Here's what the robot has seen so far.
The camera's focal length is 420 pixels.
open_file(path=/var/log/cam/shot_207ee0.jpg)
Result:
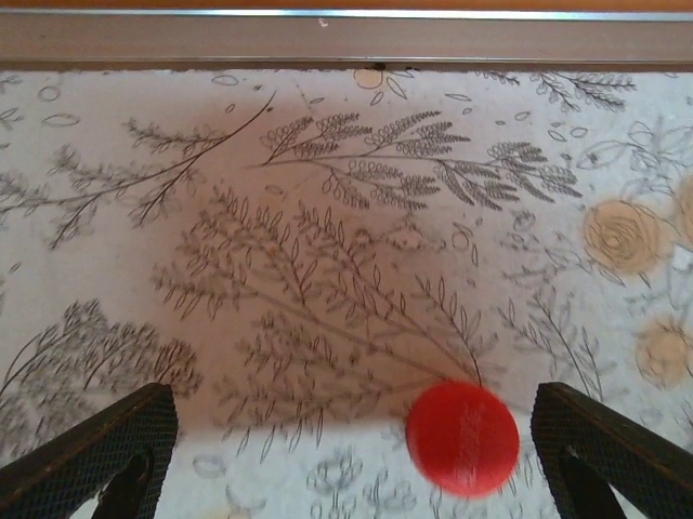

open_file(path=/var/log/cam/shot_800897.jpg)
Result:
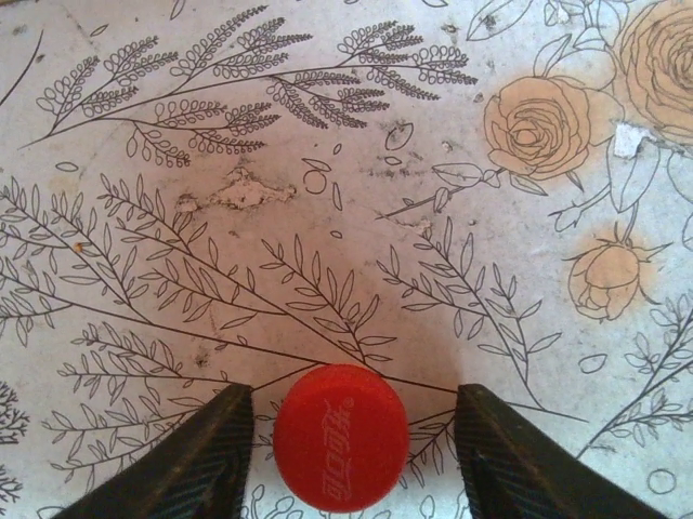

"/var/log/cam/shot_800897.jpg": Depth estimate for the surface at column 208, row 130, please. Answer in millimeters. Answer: roughly 106 mm
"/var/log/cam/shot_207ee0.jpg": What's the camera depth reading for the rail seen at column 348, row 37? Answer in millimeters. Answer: roughly 160 mm
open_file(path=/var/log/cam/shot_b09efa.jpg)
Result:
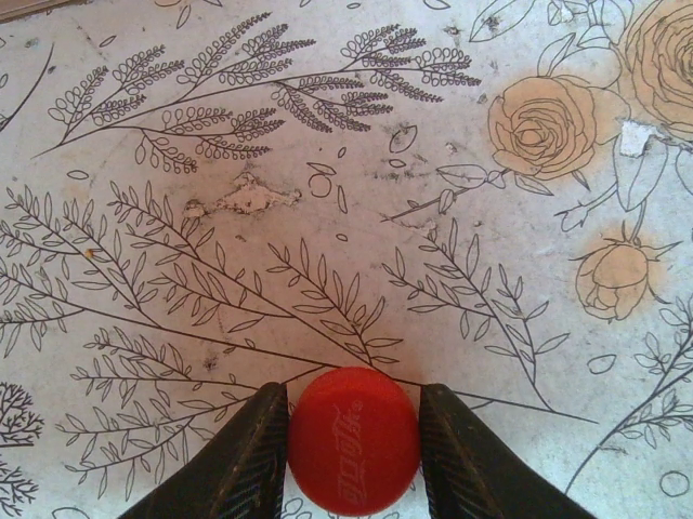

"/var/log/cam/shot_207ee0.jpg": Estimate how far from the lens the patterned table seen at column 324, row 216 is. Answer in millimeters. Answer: roughly 138 mm
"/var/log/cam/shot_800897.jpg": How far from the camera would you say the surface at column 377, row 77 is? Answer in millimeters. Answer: roughly 105 mm
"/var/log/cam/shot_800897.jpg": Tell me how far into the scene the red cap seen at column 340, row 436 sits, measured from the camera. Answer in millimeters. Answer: roughly 89 mm
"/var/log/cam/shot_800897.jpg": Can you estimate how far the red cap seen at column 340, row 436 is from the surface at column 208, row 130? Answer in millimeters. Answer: roughly 79 mm
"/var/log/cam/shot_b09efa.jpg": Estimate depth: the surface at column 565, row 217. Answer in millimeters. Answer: roughly 100 mm
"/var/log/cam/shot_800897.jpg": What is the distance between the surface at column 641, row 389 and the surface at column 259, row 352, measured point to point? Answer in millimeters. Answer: roughly 90 mm
